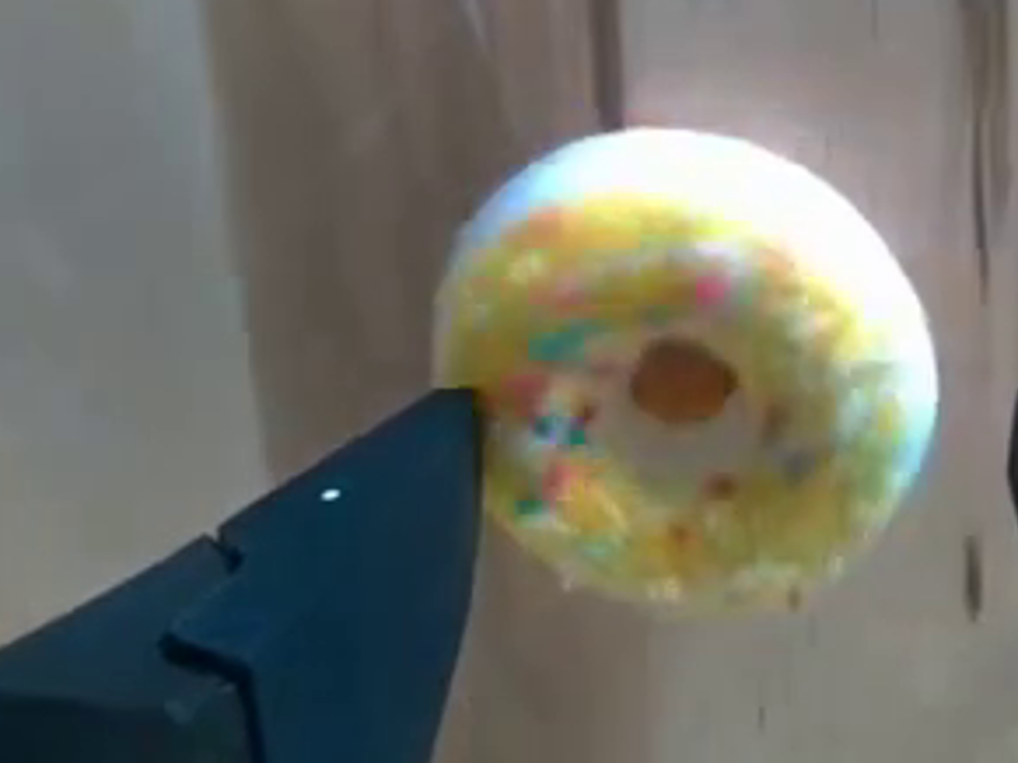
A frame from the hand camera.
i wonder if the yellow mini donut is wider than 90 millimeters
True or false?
false
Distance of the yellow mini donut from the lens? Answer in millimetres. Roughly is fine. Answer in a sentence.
The depth of the yellow mini donut is 113 millimeters.
